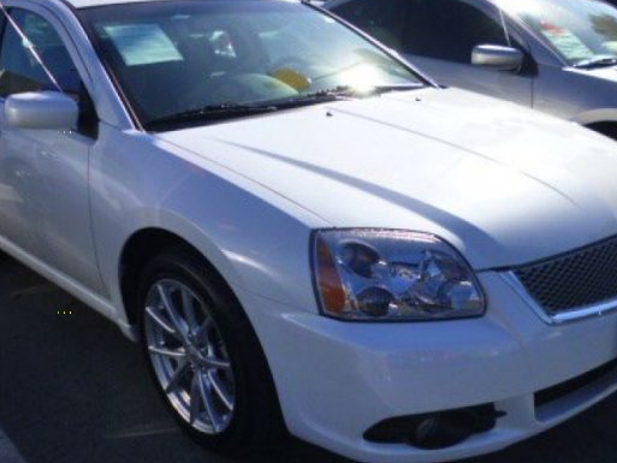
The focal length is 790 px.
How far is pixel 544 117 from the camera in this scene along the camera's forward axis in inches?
137

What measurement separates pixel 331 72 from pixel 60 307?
76.8 inches

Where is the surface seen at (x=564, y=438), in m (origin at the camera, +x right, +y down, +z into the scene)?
(0.95, 0.76, 2.90)

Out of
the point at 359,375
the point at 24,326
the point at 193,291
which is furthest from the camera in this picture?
the point at 24,326

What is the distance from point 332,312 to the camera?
7.43ft

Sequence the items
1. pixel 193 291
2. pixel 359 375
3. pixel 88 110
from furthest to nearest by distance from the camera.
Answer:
pixel 88 110
pixel 193 291
pixel 359 375

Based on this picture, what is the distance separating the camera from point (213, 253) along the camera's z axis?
253cm

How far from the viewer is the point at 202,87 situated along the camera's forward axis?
10.8 ft

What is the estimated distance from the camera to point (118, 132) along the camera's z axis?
3.02 metres

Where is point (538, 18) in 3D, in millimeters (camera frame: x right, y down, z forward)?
(1520, -1408, 5269)

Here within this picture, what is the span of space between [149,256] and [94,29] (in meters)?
1.08

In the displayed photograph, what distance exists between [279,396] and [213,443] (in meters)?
0.48

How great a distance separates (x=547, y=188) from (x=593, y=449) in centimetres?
98

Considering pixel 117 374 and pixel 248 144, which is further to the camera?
pixel 117 374

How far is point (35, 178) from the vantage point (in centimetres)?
351

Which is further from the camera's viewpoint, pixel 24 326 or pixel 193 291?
pixel 24 326

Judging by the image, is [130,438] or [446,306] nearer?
[446,306]

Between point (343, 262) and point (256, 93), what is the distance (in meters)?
1.32

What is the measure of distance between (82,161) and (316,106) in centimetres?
100

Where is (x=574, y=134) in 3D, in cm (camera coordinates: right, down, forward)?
(107, -39, 321)

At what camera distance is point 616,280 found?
253cm

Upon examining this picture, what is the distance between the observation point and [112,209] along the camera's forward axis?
2978 millimetres

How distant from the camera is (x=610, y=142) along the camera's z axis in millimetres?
3202
